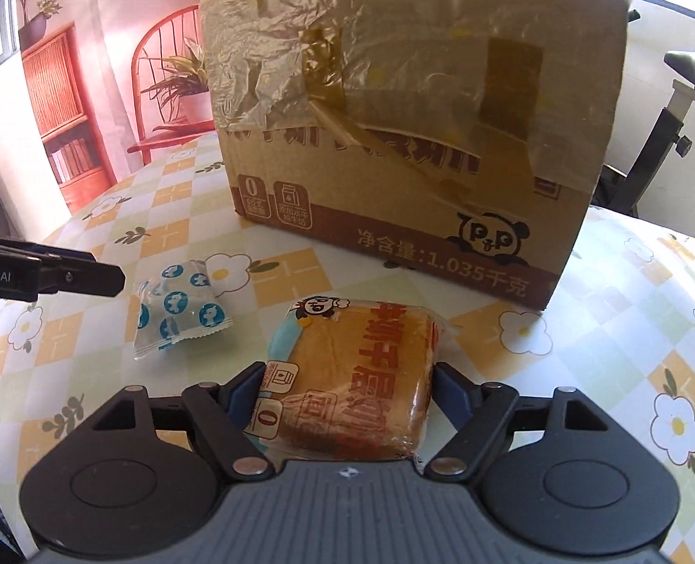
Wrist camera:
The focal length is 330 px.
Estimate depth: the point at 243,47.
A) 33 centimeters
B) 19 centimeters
B
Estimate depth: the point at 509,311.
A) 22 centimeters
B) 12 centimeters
A
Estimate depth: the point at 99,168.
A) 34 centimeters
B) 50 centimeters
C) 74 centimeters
C
